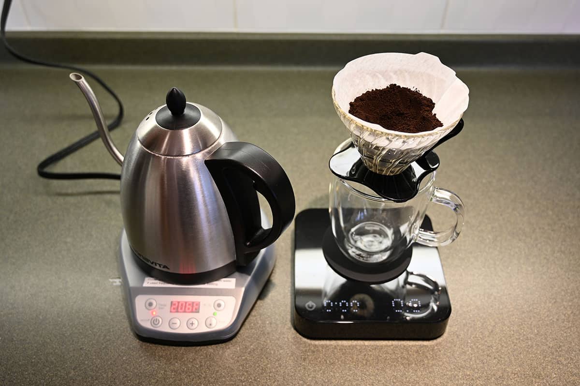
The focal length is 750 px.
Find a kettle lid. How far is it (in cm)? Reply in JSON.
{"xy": [179, 127], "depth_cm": 69.1}
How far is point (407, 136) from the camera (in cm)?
64.5
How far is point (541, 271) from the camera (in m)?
0.835
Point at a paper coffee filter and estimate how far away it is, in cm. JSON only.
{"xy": [402, 74], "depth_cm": 72.8}
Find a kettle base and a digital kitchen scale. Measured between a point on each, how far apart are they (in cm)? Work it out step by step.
Kettle base: pixel (190, 302), depth ≈ 76.5 cm
Digital kitchen scale: pixel (364, 299), depth ≈ 77.4 cm
Gap across the image ≈ 17.8 cm
Depth gap = 77.4 - 76.5 = 0.9 cm
Straight-line distance = √(gap across the image² + depth gap²) = √(17.8² + 0.9²) = 17.8 cm
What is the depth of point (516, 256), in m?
0.851
